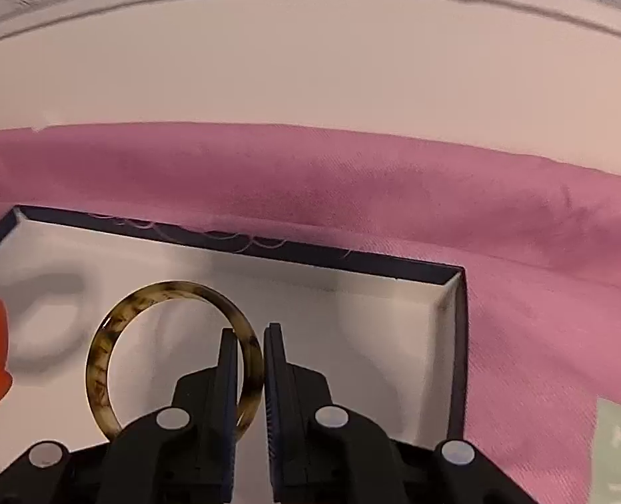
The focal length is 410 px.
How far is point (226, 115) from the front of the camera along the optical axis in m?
0.272

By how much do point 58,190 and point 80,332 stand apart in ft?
0.602

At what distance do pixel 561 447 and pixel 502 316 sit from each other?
0.250 ft

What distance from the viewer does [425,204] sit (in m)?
0.253

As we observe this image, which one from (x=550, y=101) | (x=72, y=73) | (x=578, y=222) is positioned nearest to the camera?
(x=550, y=101)

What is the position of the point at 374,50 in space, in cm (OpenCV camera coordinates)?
(4.1, -11.8, 21.9)

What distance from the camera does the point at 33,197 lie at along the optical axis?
0.307 meters

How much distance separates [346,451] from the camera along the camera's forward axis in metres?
0.072

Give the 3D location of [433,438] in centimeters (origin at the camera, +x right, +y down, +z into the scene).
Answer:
(5.6, 8.0, 15.9)

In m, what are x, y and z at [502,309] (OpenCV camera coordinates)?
(0.103, 0.030, 0.199)

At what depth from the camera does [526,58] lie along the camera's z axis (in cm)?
19.6

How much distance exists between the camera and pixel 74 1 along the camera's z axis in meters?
0.220

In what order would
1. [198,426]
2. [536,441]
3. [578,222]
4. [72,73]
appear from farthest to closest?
1. [72,73]
2. [578,222]
3. [536,441]
4. [198,426]

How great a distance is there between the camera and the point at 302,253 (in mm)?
207

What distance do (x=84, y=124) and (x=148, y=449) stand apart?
315 mm

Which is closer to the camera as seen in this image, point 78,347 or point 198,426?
point 198,426

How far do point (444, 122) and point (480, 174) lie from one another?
39mm

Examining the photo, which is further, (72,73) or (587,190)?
(72,73)

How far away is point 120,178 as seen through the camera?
0.298m

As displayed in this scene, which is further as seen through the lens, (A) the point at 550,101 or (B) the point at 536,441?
(A) the point at 550,101

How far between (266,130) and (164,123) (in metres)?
0.081

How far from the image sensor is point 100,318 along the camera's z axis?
20.7cm

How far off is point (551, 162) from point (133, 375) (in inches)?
10.90
